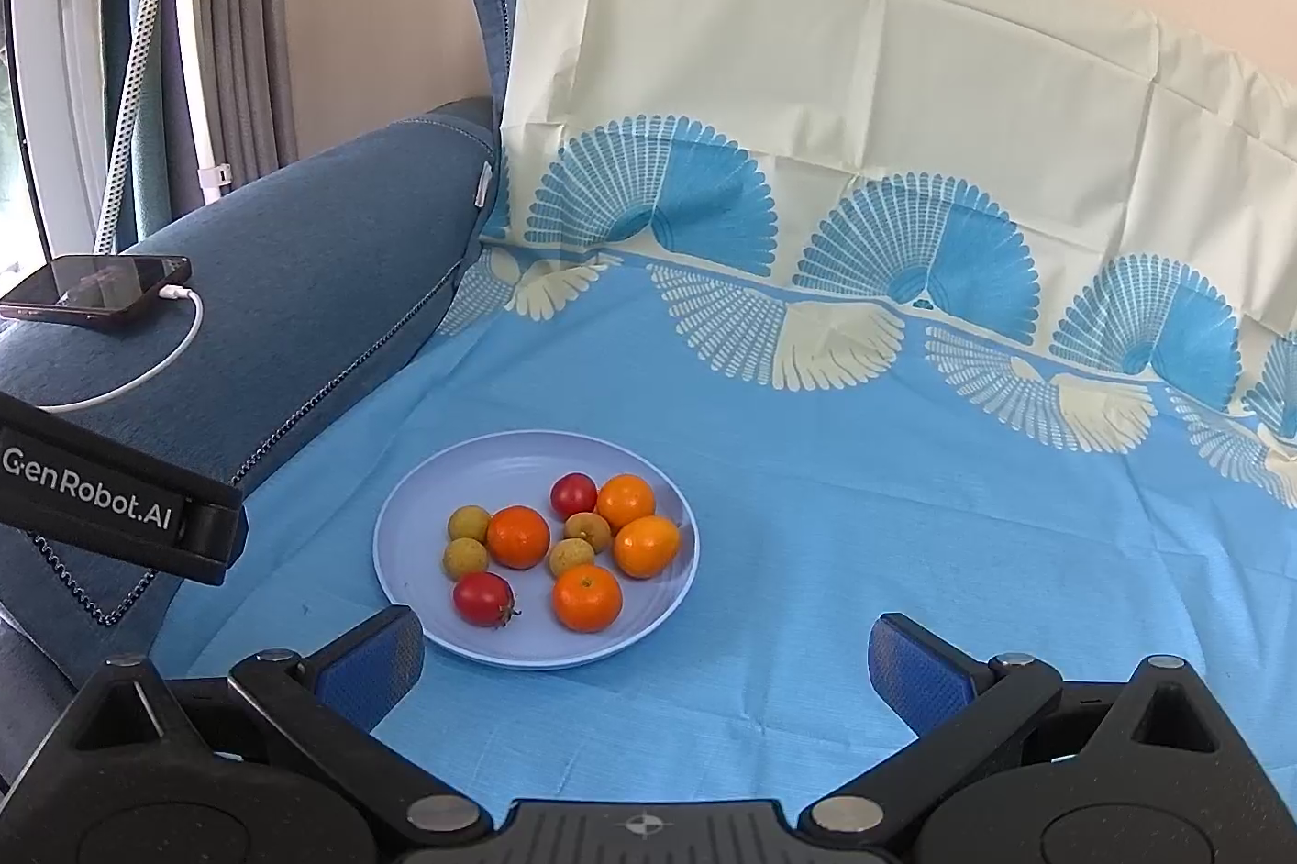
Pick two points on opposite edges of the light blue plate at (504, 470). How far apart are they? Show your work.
Actual size ≈ 19.1 cm
Edges: (373, 549), (698, 549)
Size in pixels = 698 - 373 = 325 px
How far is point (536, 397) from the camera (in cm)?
53.5
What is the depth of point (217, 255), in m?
0.395
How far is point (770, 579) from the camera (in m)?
0.416
